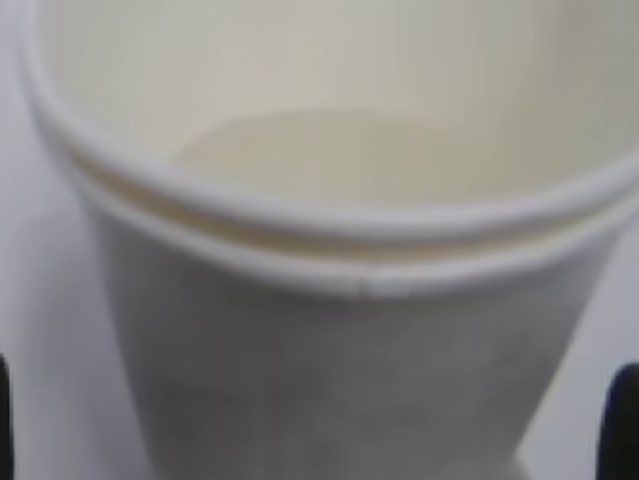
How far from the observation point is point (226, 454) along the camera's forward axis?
99 mm

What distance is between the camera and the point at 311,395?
8.6 cm

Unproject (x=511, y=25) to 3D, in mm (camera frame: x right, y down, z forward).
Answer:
(26, -29, 125)

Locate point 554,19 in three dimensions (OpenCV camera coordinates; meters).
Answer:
(0.031, -0.029, 0.122)

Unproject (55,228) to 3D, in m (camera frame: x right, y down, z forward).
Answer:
(-0.053, -0.002, 0.186)

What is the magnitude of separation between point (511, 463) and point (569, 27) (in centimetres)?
6.5

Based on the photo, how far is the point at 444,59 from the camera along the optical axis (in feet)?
0.435

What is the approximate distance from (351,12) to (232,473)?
0.216 feet

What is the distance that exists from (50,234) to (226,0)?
79 mm

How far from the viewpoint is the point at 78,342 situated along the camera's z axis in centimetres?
16.4

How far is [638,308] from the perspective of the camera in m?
0.179

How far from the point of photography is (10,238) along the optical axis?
183 mm

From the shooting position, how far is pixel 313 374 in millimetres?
84

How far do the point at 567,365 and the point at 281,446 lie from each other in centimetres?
8.8

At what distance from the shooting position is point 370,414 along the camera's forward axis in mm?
88

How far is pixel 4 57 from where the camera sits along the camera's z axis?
0.232 m

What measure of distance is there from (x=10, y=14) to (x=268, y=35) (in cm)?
14.5
